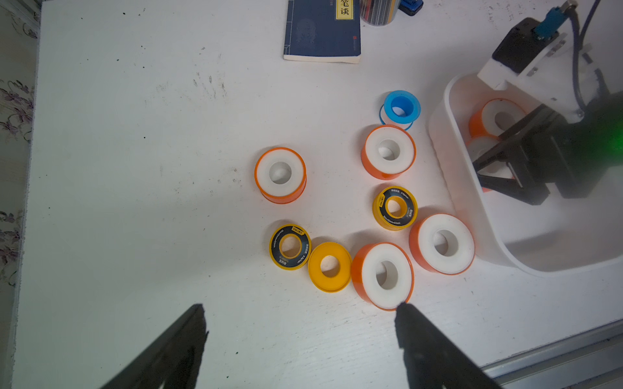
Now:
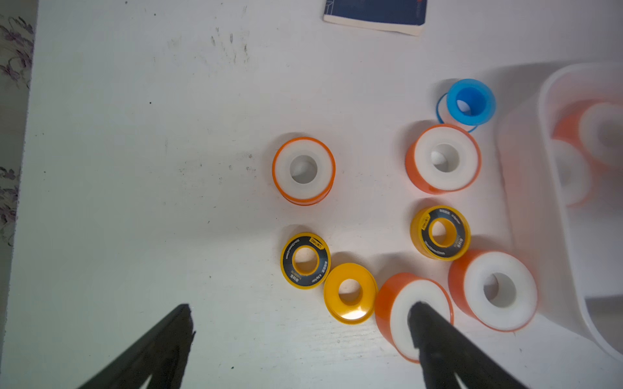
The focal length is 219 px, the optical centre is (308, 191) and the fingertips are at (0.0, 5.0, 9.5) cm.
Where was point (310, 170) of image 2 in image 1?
[286, 174]
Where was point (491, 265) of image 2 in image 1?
[436, 224]
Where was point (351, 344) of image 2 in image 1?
[337, 312]
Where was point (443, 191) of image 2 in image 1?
[392, 175]
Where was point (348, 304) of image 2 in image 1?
[330, 277]
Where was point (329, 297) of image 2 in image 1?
[313, 273]
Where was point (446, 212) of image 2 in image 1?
[397, 190]
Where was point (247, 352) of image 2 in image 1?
[248, 337]
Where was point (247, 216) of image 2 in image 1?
[237, 219]
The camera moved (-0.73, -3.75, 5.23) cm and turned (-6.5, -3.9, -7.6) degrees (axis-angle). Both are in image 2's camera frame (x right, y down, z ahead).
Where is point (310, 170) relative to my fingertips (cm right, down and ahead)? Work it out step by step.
Match in image 1: (286, 174)
Lens distortion: small
With the camera's turn undone = (286, 174) rotated by (6.5, 3.9, 7.6) degrees = (305, 147)
Parallax in y = 147 - 170 = -23 px
Pixels from centre = 147 - 191 = -44 px
Depth = (focal length × move down - pixels from centre × move ahead) / parallax = (219 × (-3.75) - (-44) × 5.23) / (-23) = (-821.25 - (-230.12)) / (-23) = -591.13 / (-23) = 25.7 cm
Right of the camera = (x - centre x) × depth / focal length = (310 - 308) × 25.7 / 219 = 0.2 cm
Down from the camera = (y - centre y) × depth / focal length = (170 - 191) × 25.7 / 219 = -2.5 cm
From the fingertips = (right, down, depth) - fingertips = (0.2, -2.5, 25.7) - (0.0, 5.0, 9.5) = (0.2, -7.5, 16.2) cm
If I closed now, would that point be between the fingertips? no
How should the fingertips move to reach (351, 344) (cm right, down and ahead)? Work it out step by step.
Match in image 1: (337, 312)
Lens distortion: small
With the camera's turn undone = (337, 312) rotated by (6.5, 3.9, 7.6) degrees = (336, 286)
Parallax in y = 286 - 344 = -58 px
Pixels from centre = 286 - 191 = 95 px
Depth = (focal length × move down - pixels from centre × move ahead) / parallax = (219 × (-3.75) - 95 × 5.23) / (-58) = (-821.25 - 496.85) / (-58) = -1318.1 / (-58) = 22.7 cm
Right of the camera ≈ 4.5 cm
Down from the camera ≈ 14.9 cm
From the fingertips = (right, down, depth) - fingertips = (4.5, 14.9, 22.7) - (0.0, 5.0, 9.5) = (4.5, 9.9, 13.2) cm
If I closed now, would that point be between the fingertips? no
